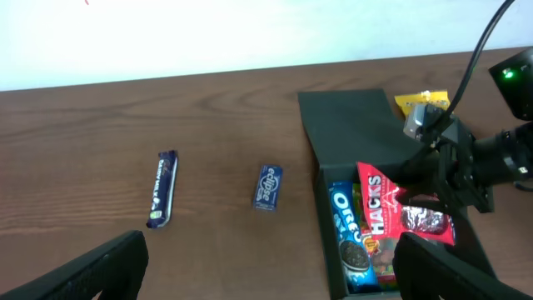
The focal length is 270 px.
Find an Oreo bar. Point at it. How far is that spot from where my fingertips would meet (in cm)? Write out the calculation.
Where the fingertips would meet: pixel (265, 245), depth ~ 9.5 cm
Oreo bar: pixel (267, 191), depth ~ 46.0 cm
Ahead = object depth - fingertip depth = 46.0 - 9.5 = 36.5 cm
Right of the fingertips ~ 0.0 cm
Down from the fingertips ~ 3.6 cm
Distance = sqrt(ahead**2 + right**2 + down**2) = sqrt(36.5**2 + 0.0**2 + 3.6**2) = 36.7 cm
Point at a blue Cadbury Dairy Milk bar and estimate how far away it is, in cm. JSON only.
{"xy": [167, 167], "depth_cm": 48.7}
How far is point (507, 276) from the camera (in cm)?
41.0
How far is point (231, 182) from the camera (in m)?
0.50
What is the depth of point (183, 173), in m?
0.51
